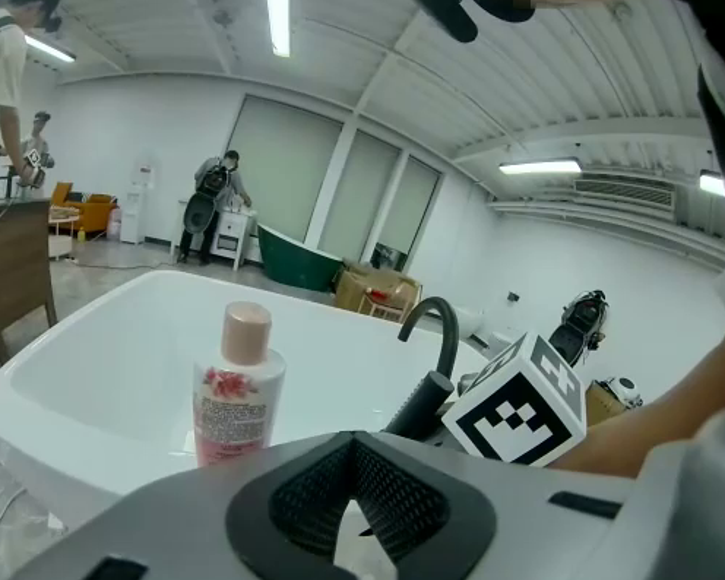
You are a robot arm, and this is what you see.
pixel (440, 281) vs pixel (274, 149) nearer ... Pixel (274, 149)
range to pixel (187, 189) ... 9 ft
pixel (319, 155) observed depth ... 10 ft
